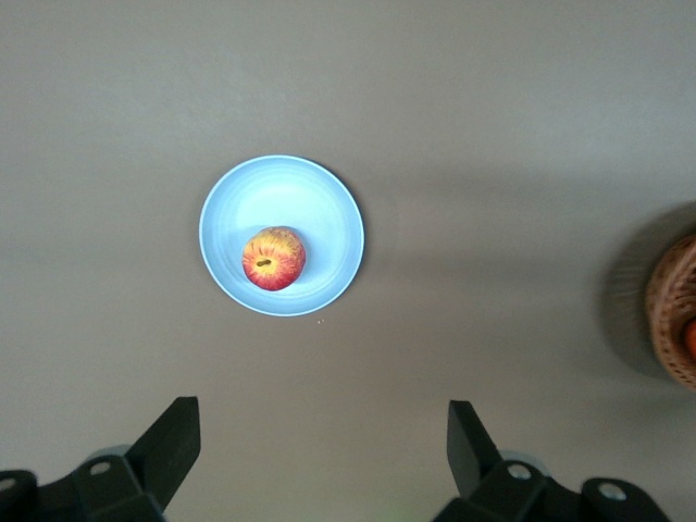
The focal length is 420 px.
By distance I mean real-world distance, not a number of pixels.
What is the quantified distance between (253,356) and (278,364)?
0.04 m

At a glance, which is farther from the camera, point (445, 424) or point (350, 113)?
point (445, 424)

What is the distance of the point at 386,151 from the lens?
50.5 centimetres

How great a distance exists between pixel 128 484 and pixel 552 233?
1.762 ft

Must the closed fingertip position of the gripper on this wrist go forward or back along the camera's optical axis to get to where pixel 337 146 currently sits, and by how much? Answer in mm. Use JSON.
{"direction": "forward", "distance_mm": 339}

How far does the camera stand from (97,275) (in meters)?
0.55

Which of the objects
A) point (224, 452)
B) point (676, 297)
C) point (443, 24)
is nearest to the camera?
point (443, 24)

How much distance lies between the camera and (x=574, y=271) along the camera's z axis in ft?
1.78

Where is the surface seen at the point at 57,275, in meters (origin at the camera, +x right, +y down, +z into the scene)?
(-0.388, 0.013, 0.550)

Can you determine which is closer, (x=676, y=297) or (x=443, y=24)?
(x=443, y=24)

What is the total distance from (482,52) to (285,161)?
0.26 m

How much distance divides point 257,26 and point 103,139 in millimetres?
228

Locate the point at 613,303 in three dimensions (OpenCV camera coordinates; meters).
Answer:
(0.348, 0.051, 0.555)

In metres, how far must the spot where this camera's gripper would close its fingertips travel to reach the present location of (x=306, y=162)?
0.37

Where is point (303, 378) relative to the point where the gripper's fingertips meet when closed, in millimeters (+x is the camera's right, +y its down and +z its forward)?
(-56, 96, 424)

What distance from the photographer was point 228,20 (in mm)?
469

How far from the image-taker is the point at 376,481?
2.079 ft

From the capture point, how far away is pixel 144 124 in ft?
1.64

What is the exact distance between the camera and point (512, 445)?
615 millimetres

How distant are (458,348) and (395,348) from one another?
86 mm

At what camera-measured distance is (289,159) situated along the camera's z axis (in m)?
0.49

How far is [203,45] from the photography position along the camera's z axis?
0.48 meters

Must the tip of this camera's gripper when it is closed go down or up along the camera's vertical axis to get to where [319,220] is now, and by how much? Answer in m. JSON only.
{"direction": "up", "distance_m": 0.118}

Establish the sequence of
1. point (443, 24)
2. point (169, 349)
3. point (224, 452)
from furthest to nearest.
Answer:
point (224, 452) > point (169, 349) > point (443, 24)

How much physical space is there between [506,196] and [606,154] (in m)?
0.13

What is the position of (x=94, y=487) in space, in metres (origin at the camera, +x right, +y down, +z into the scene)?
(-0.061, 0.052, 0.098)
